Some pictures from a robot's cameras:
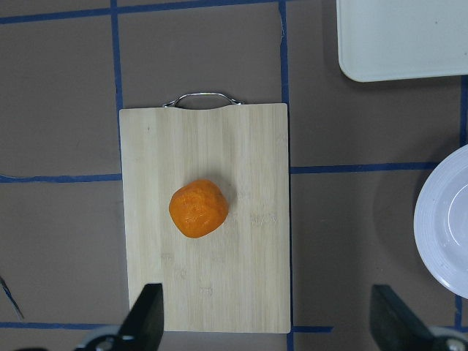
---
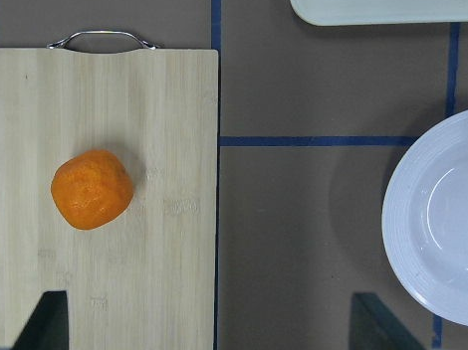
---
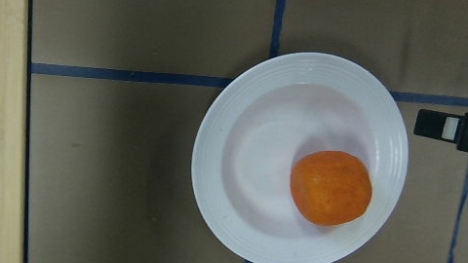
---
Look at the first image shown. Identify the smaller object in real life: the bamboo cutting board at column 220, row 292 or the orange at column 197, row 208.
orange

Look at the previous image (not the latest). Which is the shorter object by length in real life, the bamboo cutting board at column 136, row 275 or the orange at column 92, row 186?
orange

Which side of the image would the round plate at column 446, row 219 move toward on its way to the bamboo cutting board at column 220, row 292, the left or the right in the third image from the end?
left

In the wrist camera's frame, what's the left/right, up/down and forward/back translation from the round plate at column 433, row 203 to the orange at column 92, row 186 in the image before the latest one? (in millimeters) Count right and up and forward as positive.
-341, +22, -53

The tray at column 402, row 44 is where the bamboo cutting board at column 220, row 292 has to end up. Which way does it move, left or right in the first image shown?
right

